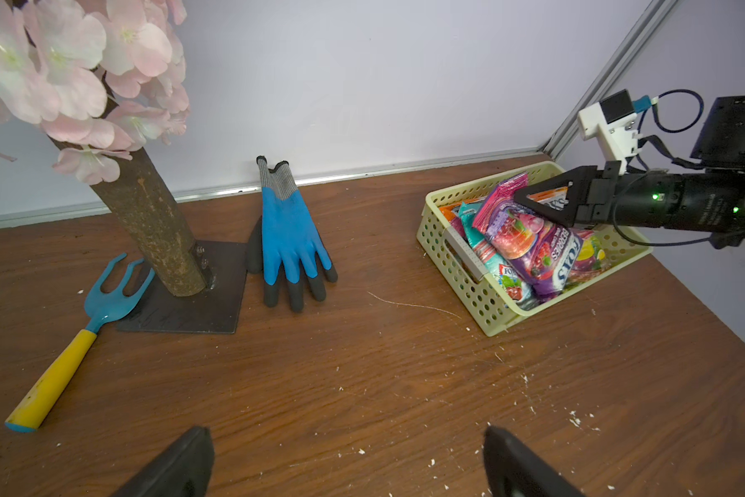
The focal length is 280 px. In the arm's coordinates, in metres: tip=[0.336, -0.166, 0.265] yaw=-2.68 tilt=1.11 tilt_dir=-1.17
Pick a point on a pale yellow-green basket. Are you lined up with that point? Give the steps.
Pale yellow-green basket: pixel (495, 311)
Going straight down, the gripper lands at: (315, 477)
Offset right in the image ~ 0.225 m
Offset up in the image ~ 0.169 m
Image right, in the arm's axes = (cos(yaw), sin(yaw)) = (cos(-2.68), sin(-2.68)) = (-0.895, -0.445)
Image up, in the arm's axes = (-sin(yaw), cos(yaw)) = (0.445, -0.895)
Move = offset right * image right + offset up * image up = 0.225 * (-0.895, -0.445) + 0.169 * (0.445, -0.895) = (-0.126, -0.251) m
New position = tip + move = (0.336, -0.166) + (-0.126, -0.251) = (0.210, -0.417) m
Length of the move = sqrt((-0.126)**2 + (-0.251)**2) = 0.281 m
Lined up (within 0.02 m)? 0.281 >= 0.02, so no
